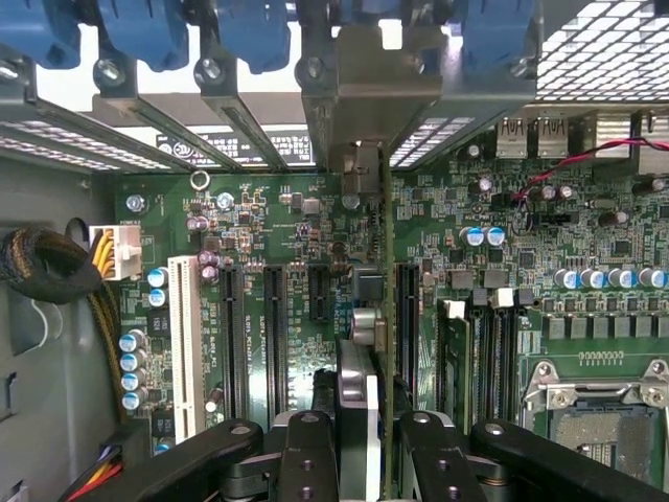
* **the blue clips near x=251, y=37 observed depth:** 72 millimetres
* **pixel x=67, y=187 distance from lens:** 166 millimetres
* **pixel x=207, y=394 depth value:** 193 millimetres
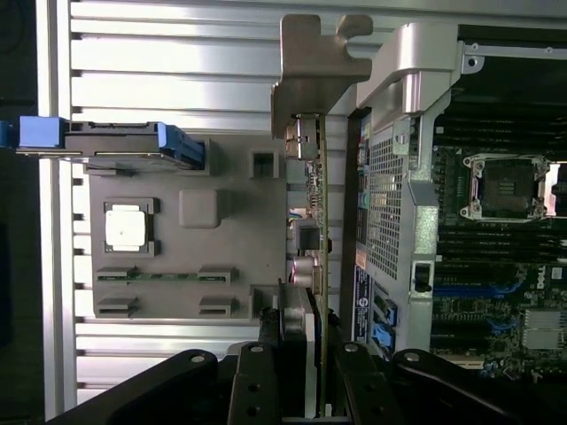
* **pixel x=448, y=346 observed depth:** 394 millimetres
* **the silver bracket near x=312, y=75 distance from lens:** 101 millimetres
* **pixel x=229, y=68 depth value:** 386 millimetres
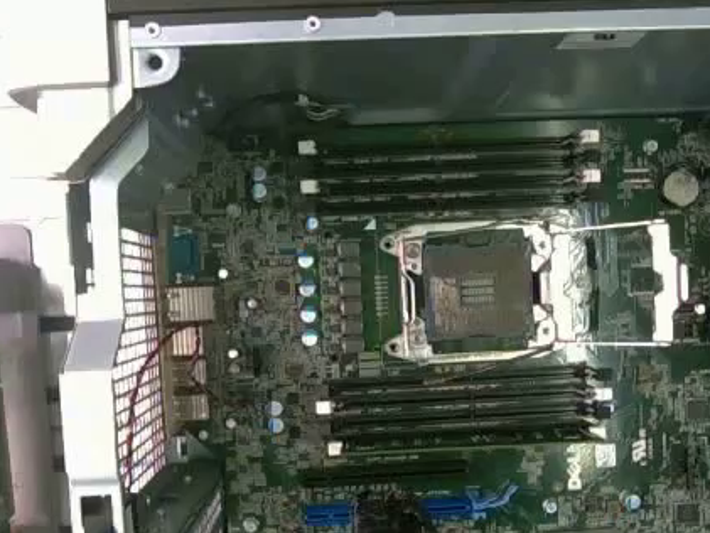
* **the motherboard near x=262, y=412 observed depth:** 353 millimetres
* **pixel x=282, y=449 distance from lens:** 353 millimetres
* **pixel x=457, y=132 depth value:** 360 millimetres
